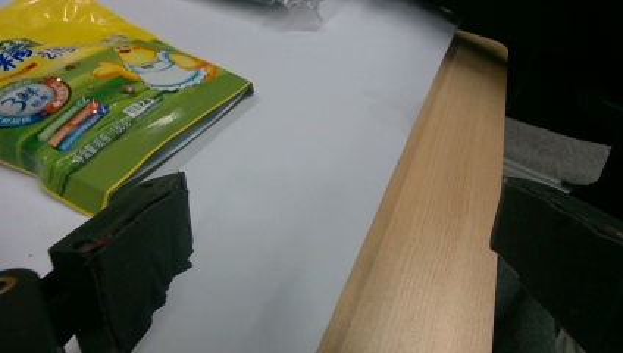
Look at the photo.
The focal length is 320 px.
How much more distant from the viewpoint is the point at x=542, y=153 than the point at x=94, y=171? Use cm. 117.1
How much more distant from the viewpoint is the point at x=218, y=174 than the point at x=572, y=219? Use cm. 11.3
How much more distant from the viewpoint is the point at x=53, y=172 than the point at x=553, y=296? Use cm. 7.9
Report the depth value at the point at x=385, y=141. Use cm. 22.2
